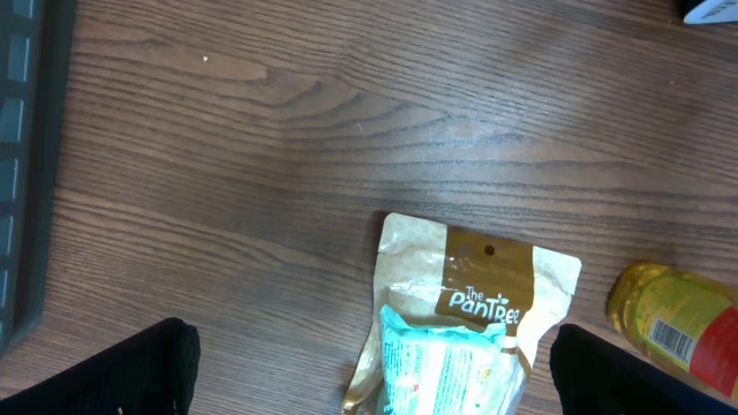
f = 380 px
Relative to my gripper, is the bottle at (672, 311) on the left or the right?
Right.
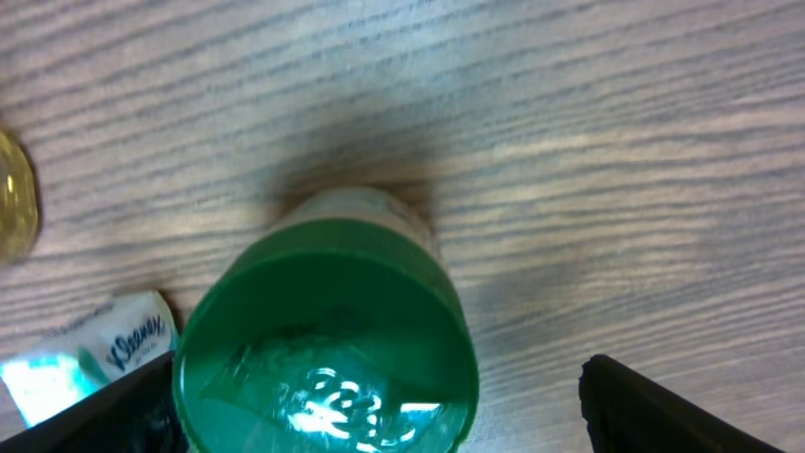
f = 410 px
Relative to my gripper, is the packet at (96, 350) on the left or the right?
Left.
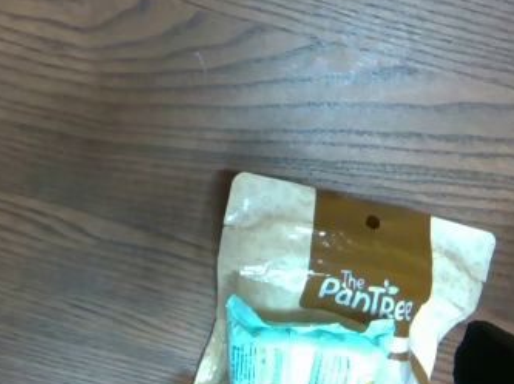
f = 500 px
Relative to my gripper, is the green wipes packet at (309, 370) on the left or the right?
Right.
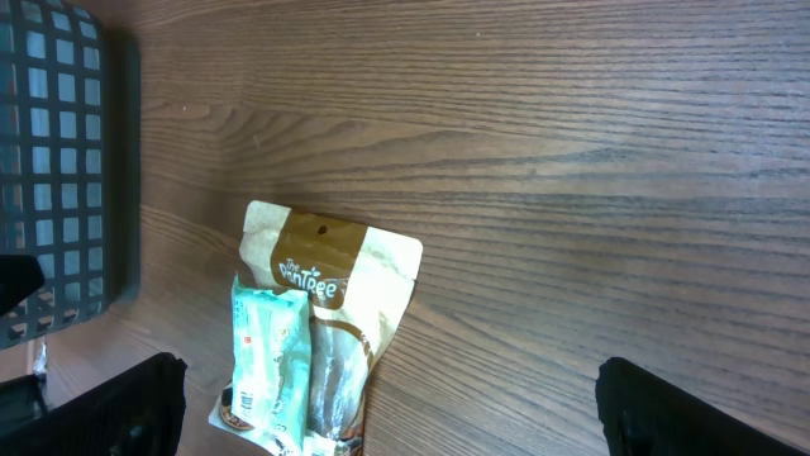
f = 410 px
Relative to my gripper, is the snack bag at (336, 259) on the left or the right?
Left.
